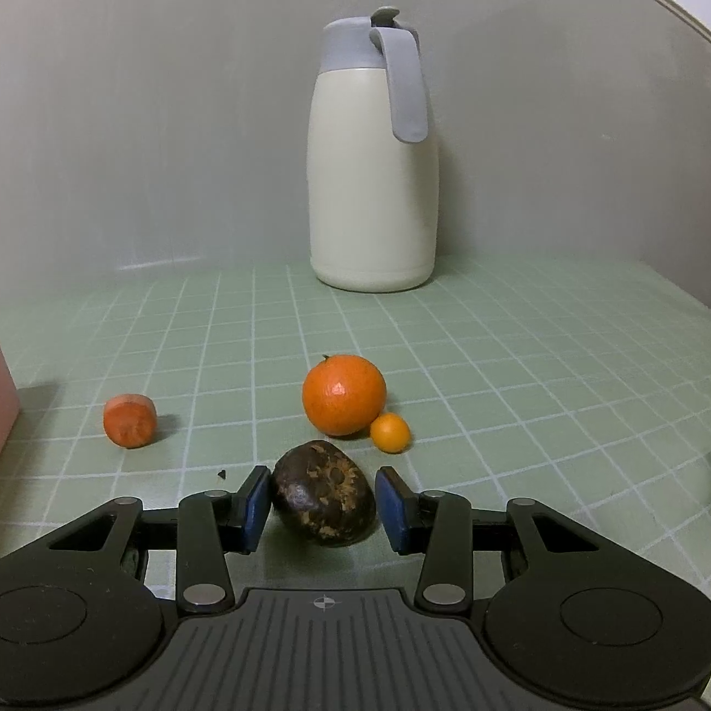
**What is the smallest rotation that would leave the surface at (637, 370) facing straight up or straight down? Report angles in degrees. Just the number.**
0

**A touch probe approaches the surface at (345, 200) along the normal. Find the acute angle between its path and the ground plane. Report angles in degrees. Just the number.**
0

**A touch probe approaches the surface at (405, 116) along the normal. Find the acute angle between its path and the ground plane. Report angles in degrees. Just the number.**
10

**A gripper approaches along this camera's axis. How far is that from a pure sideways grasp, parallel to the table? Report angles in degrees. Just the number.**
30

